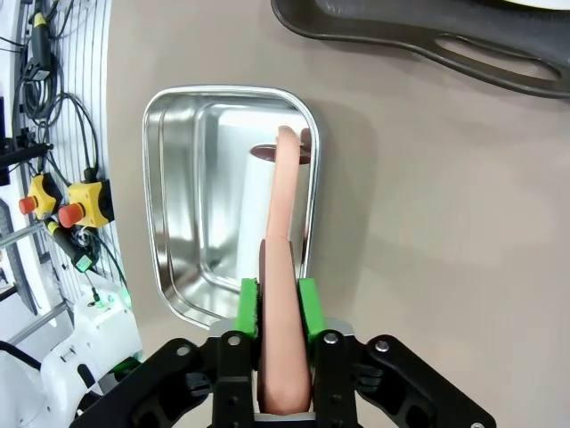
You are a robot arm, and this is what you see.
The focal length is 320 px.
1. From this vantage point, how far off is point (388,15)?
171 mm.
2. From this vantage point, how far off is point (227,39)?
219 mm.
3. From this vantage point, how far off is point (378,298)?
243 mm.
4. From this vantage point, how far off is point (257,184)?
195 mm.
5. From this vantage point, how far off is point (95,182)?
530 mm.
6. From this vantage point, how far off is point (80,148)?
541 mm.
